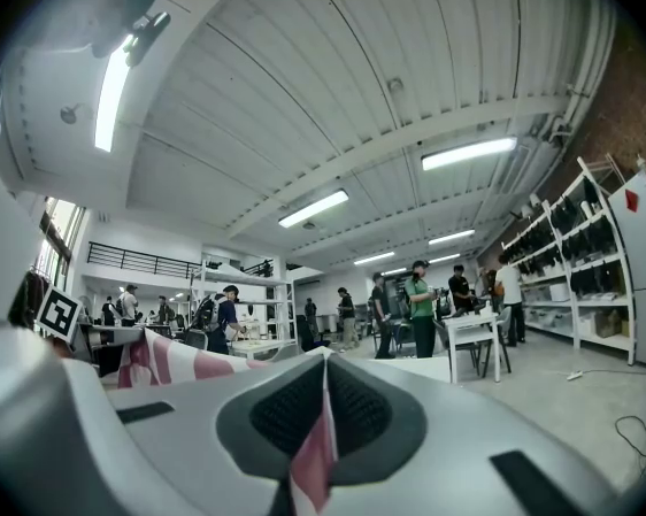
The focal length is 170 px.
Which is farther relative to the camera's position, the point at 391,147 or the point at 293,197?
the point at 293,197

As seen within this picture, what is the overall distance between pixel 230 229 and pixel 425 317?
3.746m

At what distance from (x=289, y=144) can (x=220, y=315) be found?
2.149m

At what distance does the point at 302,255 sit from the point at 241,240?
1.743m

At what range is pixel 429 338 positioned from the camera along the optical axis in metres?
2.041

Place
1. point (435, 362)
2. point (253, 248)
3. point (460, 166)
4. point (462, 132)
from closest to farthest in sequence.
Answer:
point (435, 362), point (462, 132), point (460, 166), point (253, 248)

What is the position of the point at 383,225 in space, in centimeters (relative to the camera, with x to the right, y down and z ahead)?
(131.9, -71.7, 363.6)

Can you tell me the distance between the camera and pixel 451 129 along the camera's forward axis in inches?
52.67

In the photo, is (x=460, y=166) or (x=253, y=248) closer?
(x=460, y=166)

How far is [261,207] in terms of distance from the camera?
8.949 feet

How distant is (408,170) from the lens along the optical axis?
226.4cm

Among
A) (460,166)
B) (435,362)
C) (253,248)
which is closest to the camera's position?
(435,362)

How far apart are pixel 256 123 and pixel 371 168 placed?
61.31 inches

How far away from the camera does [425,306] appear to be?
2.143 m

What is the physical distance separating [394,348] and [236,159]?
181.48 inches

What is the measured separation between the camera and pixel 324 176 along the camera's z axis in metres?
2.126

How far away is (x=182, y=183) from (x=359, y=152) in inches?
95.34

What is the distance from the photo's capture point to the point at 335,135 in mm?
1717

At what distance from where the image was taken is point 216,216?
2.888 m

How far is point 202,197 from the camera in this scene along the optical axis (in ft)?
7.692

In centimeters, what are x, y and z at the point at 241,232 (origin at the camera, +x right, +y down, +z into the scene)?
(-178.4, -56.7, 362.1)

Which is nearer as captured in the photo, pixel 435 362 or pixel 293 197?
pixel 435 362

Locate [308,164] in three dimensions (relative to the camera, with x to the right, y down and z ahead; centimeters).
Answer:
(-19.4, -121.5, 211.4)
